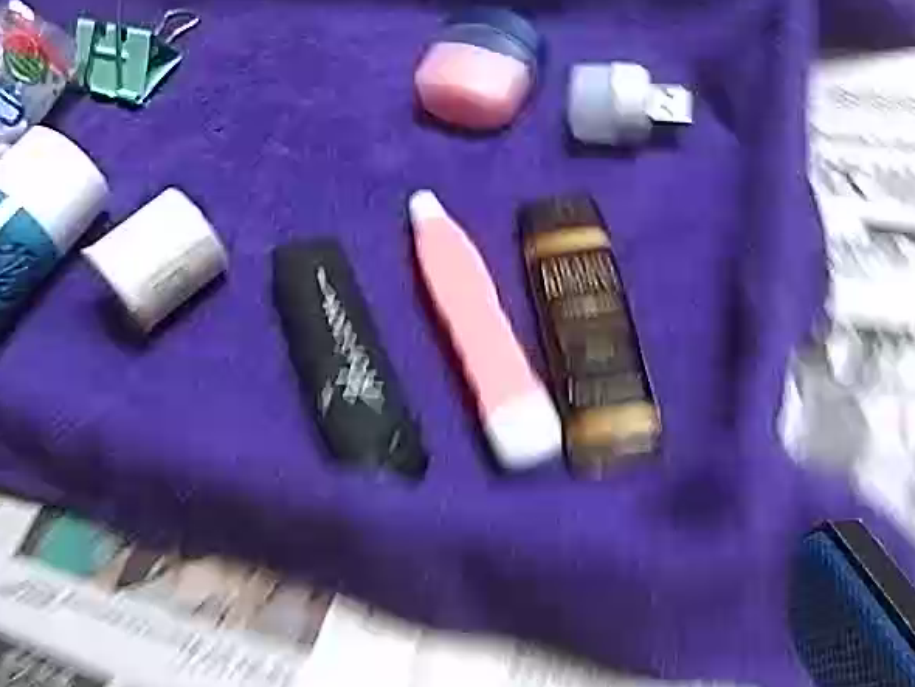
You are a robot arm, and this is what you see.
If a marble started at the green binder clip and rolled straight toward the left edge of the photo, would it cross the photo's centre line? Answer: No.
To set a cup down right next to the purple towel @ (303,123), which side of the image should it go on, right or left? Answer: Left.
If the white jar were shoved to the right across the picture, would it head toward the middle or the edge? Answer: The middle.
Camera's view: is rightward or leftward the way to push the black tube @ (349,359) so it ends up touching the green binder clip? Answer: Leftward.
To carry the white jar over to the brown-gold tube @ (590,340), should the arm head toward the left side of the frame? Answer: No.
With y measured upward from the image's bottom edge, which of the green binder clip or the blue-and-white bottle @ (0,262) comes first when sorting by y descending? Answer: The green binder clip.
